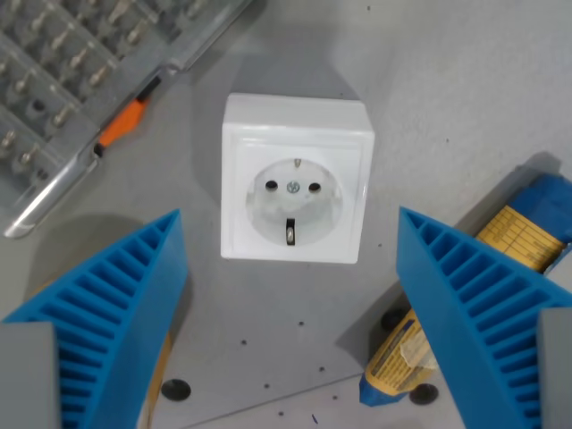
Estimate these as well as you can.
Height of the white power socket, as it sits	50 millimetres.
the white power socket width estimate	59 millimetres.
